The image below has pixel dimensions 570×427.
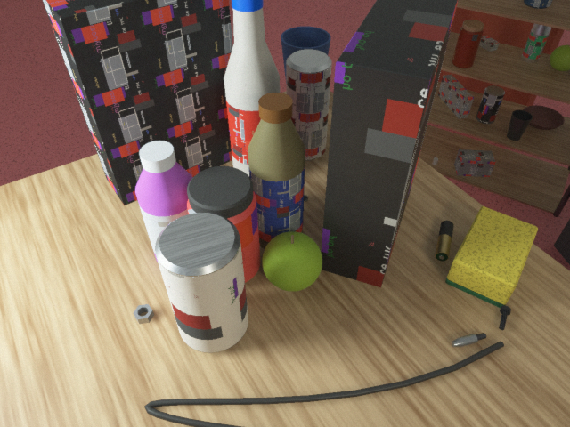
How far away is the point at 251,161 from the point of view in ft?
1.452

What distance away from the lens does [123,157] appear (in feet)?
1.726

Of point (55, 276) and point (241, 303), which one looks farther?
point (55, 276)

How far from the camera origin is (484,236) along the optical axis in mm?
479

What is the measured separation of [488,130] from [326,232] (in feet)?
4.701

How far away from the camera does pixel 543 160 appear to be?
6.215 feet

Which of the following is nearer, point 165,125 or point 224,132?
point 165,125

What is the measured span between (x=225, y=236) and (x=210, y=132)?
9.62 inches

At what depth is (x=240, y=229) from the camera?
42.4 centimetres

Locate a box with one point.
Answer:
[379, 131]

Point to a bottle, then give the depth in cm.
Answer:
(277, 168), 43.2 cm

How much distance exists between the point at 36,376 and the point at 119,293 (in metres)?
0.103

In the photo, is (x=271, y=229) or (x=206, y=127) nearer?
(x=271, y=229)

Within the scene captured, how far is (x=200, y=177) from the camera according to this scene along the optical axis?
430mm

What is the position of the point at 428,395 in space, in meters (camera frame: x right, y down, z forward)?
(0.123, 0.155, 0.403)

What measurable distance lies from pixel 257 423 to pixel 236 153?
0.299 meters

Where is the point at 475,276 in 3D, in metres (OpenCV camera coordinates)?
(0.183, 0.061, 0.456)

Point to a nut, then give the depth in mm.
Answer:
[141,310], 459 mm

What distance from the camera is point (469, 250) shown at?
0.466 metres

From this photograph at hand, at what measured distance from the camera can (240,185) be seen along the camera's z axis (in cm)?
42.2
